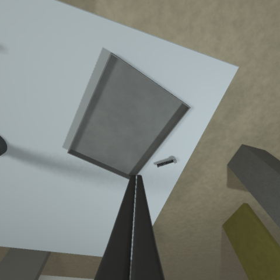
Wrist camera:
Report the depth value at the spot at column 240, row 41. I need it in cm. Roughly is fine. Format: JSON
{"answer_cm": 105}
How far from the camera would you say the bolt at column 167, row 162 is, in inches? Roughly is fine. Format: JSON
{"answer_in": 17}
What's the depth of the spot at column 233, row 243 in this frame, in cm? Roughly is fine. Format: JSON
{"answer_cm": 198}
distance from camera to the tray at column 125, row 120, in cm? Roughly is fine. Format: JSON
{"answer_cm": 38}
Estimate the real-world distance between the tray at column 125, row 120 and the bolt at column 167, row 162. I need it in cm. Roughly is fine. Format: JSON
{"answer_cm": 19}
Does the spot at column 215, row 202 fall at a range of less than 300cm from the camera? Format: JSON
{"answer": true}
